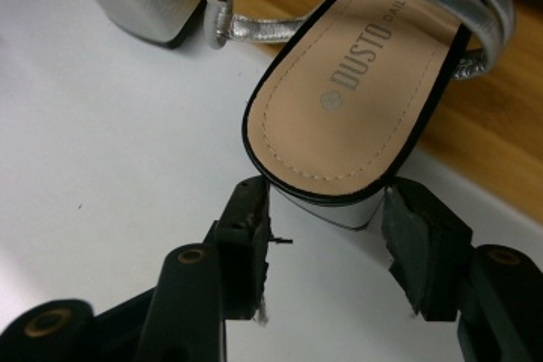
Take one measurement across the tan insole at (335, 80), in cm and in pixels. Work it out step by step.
True size ≈ 4.5 cm
Edges: (289, 53), (413, 125)
Apparent size = sqrt((413 - 289)^2 + (125 - 53)^2) = 143 px
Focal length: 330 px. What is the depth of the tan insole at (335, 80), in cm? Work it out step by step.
Depth = focal length * true size / apparent size = 330 * 4.5 / 143 = 10.4 cm
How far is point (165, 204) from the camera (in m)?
0.17
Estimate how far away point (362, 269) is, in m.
0.15
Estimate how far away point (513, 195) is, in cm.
13.8
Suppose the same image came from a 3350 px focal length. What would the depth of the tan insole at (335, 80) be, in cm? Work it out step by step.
Depth = focal length * true size / apparent size = 3350 * 4.5 / 143 = 105.4 cm
